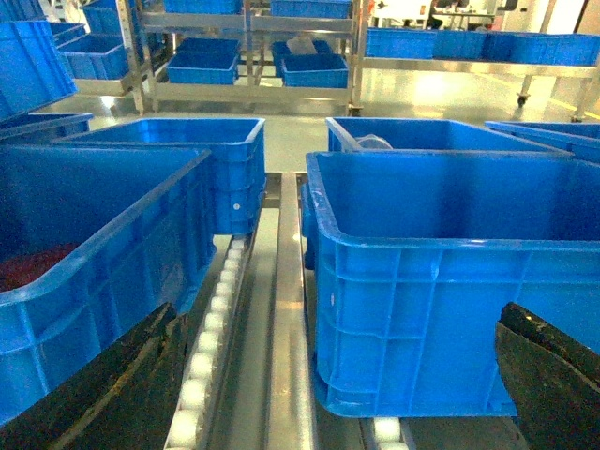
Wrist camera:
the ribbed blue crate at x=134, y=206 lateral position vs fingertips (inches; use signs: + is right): -6.1
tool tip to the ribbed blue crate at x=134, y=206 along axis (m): 0.212
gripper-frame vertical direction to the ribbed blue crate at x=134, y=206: down
